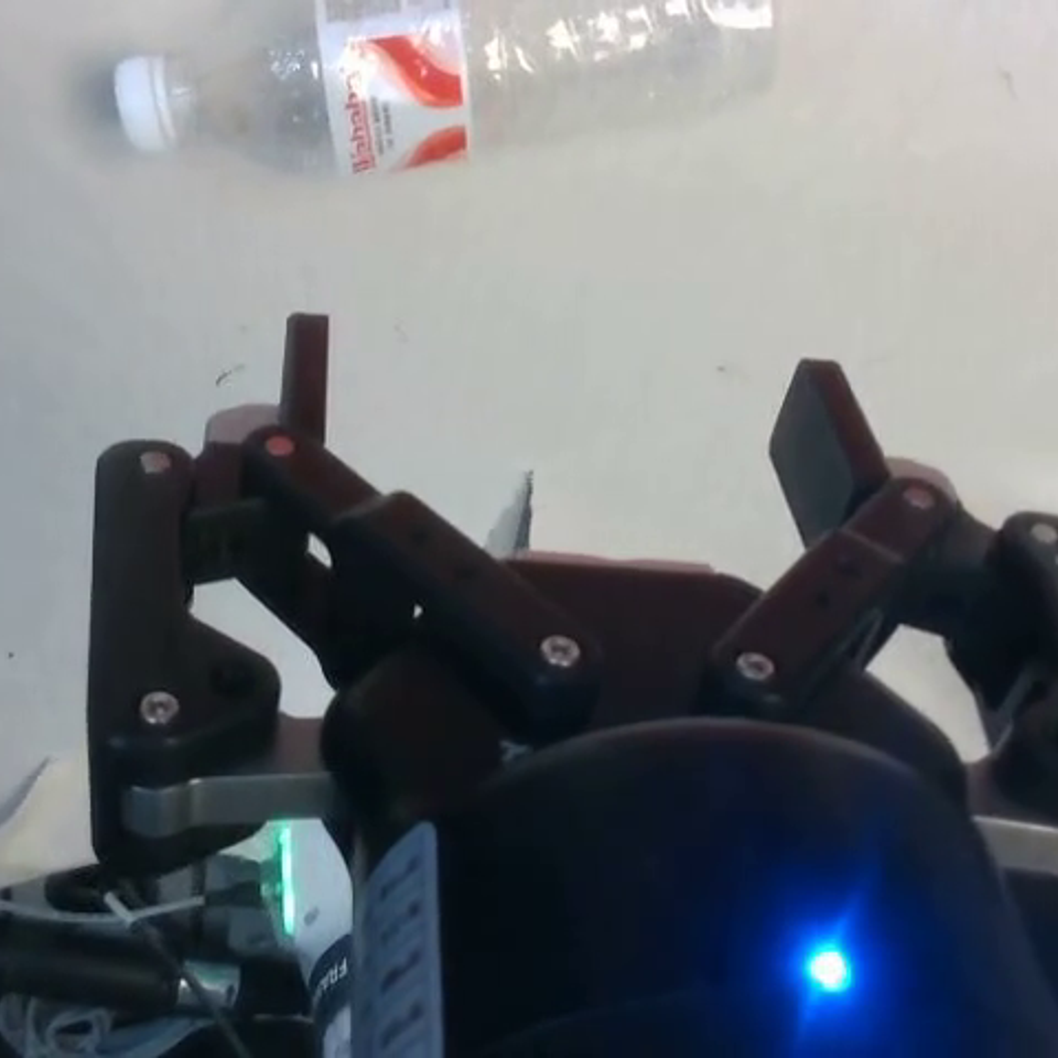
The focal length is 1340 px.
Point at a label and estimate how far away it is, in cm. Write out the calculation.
Pixel: (395, 54)
Edges: (326, 88), (466, 74)
Apparent span = √((466 − 326)² + (88 − 74)²) = 141 px
Real span ≈ 4.7 cm
Depth = focal length × real span ÷ apparent span = 1340 × 4.7 ÷ 141 = 44.7 cm
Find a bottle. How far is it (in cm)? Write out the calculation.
Pixel: (364, 87)
Edges: (115, 87), (761, 87)
Apparent span = 761 − 115 = 646 px
Real span ≈ 22.3 cm
Depth = focal length × real span ÷ apparent span = 1340 × 22.3 ÷ 646 = 46.3 cm
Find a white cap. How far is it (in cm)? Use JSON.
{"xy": [139, 78], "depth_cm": 46.6}
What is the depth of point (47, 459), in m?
0.62
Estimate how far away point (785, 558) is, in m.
0.71
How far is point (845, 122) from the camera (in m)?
0.54
